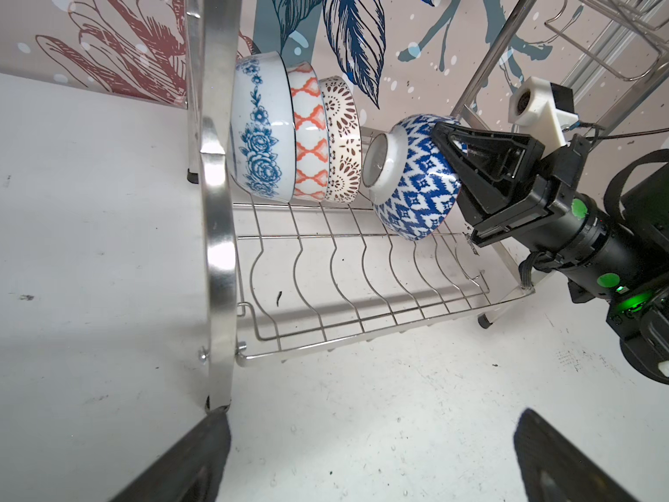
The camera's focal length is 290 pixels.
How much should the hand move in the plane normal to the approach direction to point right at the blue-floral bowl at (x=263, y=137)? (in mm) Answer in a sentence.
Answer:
The in-plane displacement from the gripper axis to the blue-floral bowl at (x=263, y=137) amounts to 75 mm left and 64 mm up.
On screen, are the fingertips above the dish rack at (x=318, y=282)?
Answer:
No.
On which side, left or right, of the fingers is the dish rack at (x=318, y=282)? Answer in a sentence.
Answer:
The dish rack at (x=318, y=282) lies to the gripper's left.
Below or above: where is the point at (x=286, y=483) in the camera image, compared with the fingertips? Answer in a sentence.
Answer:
In the camera image, the point at (x=286, y=483) is below the fingertips.
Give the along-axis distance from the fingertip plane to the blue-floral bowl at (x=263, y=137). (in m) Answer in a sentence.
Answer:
In the pointing direction, the distance still to close between the jaws and the blue-floral bowl at (x=263, y=137) is 0.166 m.
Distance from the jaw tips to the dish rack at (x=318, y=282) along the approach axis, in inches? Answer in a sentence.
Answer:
The gripper's remaining advance to be level with the dish rack at (x=318, y=282) is 8.0 in.
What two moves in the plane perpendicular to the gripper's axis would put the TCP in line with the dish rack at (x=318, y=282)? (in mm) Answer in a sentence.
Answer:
The in-plane displacement from the gripper axis to the dish rack at (x=318, y=282) amounts to 51 mm left and 75 mm down.
